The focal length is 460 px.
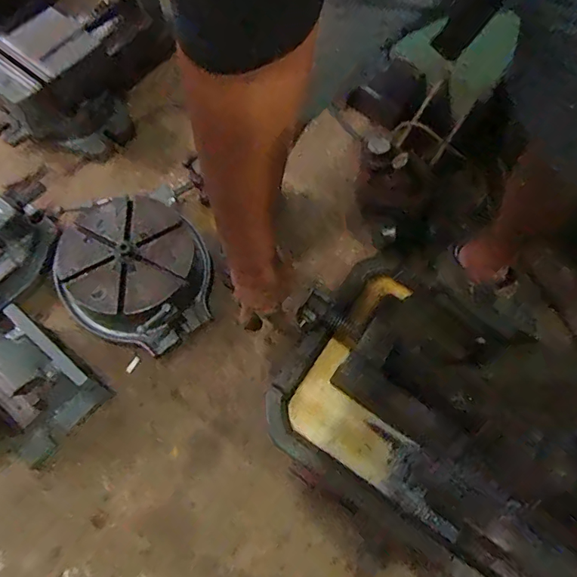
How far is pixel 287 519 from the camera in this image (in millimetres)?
836

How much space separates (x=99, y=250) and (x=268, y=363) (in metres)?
0.393

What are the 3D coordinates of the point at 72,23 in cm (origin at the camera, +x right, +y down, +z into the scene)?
(-48.0, -59.1, 103.1)

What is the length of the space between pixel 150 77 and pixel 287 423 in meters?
0.941

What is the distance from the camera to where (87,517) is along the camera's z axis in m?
0.807

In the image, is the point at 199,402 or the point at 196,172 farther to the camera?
the point at 196,172

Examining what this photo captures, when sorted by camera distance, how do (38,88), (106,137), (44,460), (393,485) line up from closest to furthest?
1. (393,485)
2. (44,460)
3. (38,88)
4. (106,137)

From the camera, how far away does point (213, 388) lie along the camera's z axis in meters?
0.904

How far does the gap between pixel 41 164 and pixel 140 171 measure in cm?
23.1

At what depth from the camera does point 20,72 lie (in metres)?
0.964

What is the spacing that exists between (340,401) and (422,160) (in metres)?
0.697

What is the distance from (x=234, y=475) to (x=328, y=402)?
33.9cm

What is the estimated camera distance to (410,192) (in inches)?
43.20

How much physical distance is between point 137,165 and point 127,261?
36.8 cm

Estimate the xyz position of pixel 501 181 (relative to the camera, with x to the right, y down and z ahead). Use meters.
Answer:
(0.467, -0.235, 1.015)

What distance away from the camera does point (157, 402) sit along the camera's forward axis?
2.877ft

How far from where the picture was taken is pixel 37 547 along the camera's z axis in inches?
31.25

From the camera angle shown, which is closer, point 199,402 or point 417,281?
point 199,402

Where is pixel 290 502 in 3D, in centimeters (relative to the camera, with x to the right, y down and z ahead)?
(0.3, 39.2, 84.7)

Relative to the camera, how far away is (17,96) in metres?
0.937

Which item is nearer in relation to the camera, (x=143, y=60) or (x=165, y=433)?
(x=165, y=433)

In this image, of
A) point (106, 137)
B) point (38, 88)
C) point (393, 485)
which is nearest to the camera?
point (393, 485)

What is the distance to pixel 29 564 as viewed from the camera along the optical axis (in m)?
0.784
